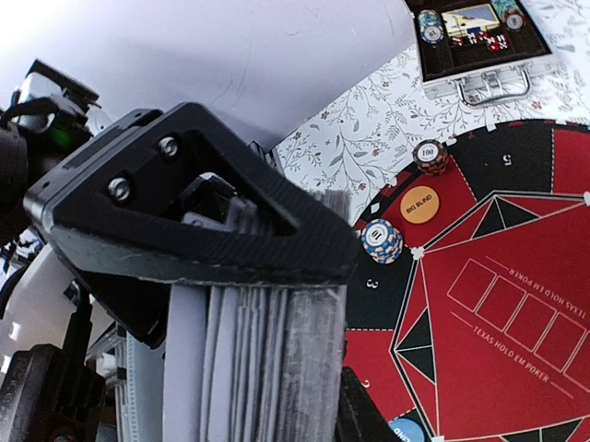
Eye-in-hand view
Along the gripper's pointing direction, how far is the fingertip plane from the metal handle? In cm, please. roughly 32.1 cm
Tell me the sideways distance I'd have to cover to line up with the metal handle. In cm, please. right by 26.3 cm
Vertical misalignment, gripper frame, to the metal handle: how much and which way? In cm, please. up by 11.6 cm
